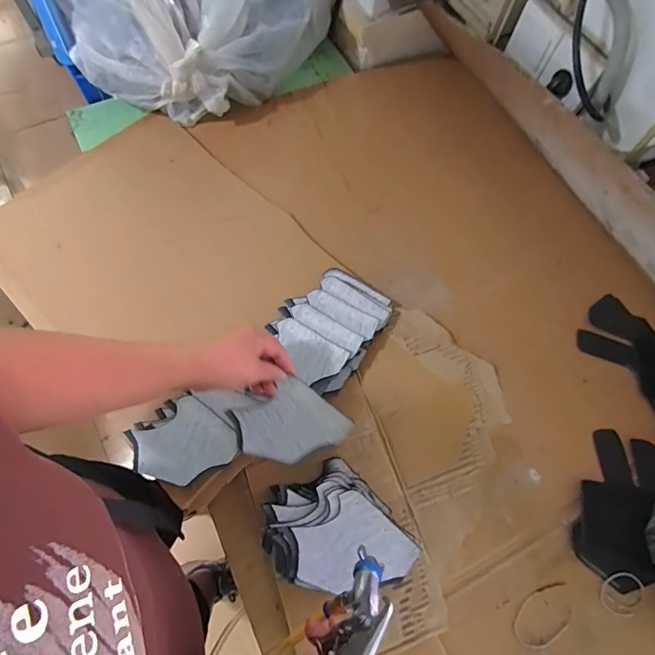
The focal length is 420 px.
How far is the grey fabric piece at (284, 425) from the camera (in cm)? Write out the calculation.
Endpoints: (242, 451), (337, 409)
True span ≈ 12.3 cm
Span in the image = √((337 - 242)² + (451 - 409)²) = 104 px
Distance from the camera = focal length × true span / span in the image = 420 × 12.3 / 104 = 49.7 cm
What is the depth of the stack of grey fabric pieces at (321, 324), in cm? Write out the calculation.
Endpoints: (371, 287), (299, 377)
True span ≈ 16.1 cm
Span in the image = √((371 - 299)² + (377 - 287)²) = 115 px
Distance from the camera = focal length × true span / span in the image = 420 × 16.1 / 115 = 58.8 cm
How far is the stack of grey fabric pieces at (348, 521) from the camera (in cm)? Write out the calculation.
Endpoints: (262, 545), (419, 545)
True span ≈ 18.3 cm
Span in the image = 419 - 262 = 157 px
Distance from the camera = focal length × true span / span in the image = 420 × 18.3 / 157 = 49.0 cm
